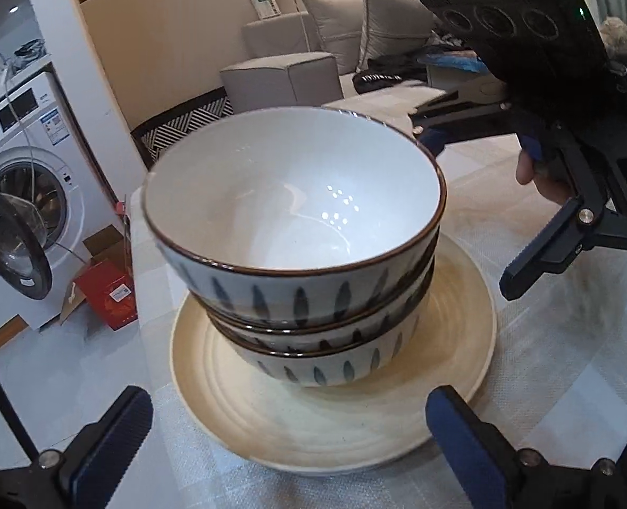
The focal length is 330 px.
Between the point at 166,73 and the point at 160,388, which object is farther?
the point at 166,73

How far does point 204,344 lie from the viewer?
0.208 m

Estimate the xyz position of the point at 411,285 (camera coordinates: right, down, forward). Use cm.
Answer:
(3.5, 1.0, 11.4)

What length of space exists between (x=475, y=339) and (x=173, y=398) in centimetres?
20.2

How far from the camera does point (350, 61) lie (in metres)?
1.398

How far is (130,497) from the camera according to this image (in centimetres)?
48.2

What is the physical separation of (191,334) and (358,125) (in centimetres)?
16.7

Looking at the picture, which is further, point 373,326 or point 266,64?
point 266,64

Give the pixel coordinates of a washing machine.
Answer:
[11,195]

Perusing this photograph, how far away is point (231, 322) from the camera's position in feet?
0.380

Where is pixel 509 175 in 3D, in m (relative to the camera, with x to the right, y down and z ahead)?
(0.238, -0.102, 0.338)

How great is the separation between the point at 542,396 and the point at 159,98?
1724mm

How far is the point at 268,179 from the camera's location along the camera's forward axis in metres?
0.166

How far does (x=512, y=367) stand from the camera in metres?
0.167

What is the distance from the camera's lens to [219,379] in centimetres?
19.0

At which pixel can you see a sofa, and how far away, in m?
(293, 62), 0.904 m

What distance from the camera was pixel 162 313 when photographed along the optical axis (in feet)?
0.860

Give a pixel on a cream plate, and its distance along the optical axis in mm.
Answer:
(346, 429), 156 mm

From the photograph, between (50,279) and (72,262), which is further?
(72,262)

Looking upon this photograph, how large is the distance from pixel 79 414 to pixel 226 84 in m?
1.485
